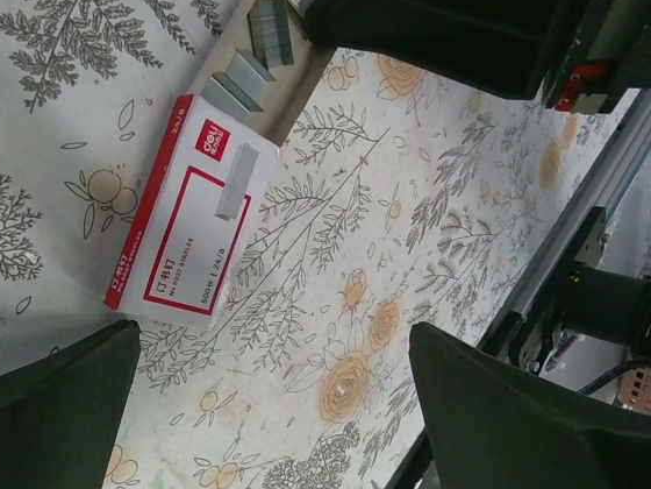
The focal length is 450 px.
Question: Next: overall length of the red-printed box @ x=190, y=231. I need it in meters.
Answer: about 0.067 m

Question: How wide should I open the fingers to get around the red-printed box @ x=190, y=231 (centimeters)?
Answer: about 3.7 cm

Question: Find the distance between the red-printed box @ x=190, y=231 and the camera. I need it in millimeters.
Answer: about 142 mm

